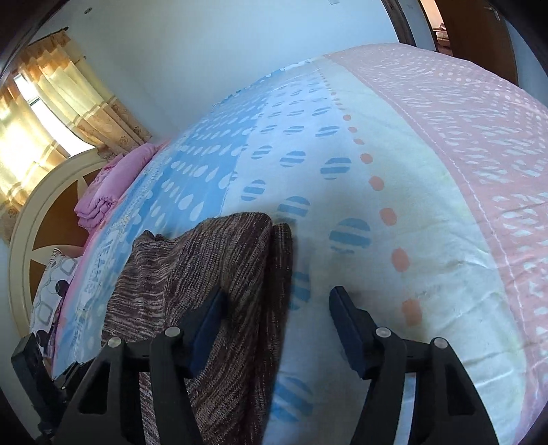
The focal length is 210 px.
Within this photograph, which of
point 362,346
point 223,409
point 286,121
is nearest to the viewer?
point 362,346

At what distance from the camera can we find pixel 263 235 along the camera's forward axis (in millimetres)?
138

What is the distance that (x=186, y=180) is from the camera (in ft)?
1.199

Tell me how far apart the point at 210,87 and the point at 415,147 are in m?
2.116

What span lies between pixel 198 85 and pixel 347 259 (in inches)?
87.20

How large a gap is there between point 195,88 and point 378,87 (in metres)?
2.051

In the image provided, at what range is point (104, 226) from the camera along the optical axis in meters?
0.669

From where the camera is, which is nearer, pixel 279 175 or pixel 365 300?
pixel 365 300

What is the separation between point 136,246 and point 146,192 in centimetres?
38.2

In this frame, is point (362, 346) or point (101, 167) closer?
point (362, 346)

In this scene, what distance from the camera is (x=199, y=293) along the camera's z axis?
0.127 meters

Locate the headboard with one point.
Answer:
(31, 219)

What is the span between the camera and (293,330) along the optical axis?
0.112 metres

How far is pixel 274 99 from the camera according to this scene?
0.429 m

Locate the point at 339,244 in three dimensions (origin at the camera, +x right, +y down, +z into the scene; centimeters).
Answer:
(4.0, 0.6, 13.0)

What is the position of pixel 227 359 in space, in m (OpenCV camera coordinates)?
(-0.028, 0.070, 0.101)

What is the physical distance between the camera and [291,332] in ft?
0.368

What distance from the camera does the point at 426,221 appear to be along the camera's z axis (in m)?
0.106
